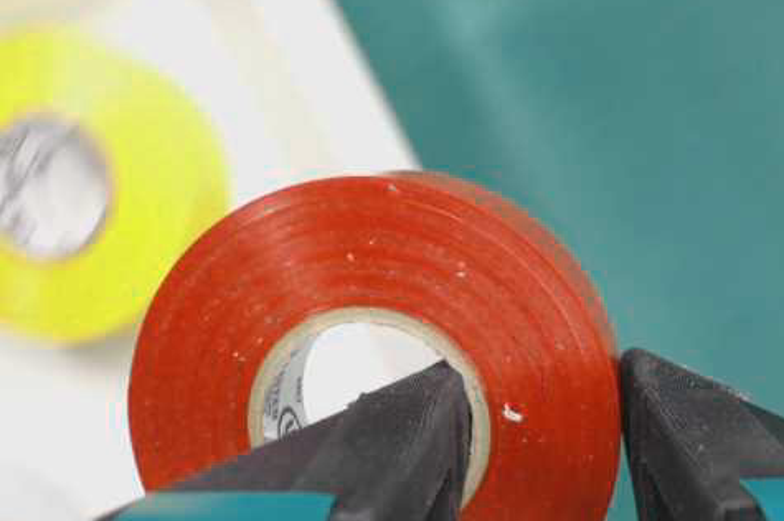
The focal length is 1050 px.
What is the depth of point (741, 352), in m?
0.227
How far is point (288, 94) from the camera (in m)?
0.249
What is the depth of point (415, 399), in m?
0.136
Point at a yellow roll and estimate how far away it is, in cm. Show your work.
Position in the image: (111, 164)
Endpoints: (113, 53), (113, 330)
Span in pixels = 330 − 53 = 277 px
Actual span ≈ 6.3 cm
Depth = focal length × actual span / span in pixels = 1050 × 6.3 / 277 = 23.9 cm
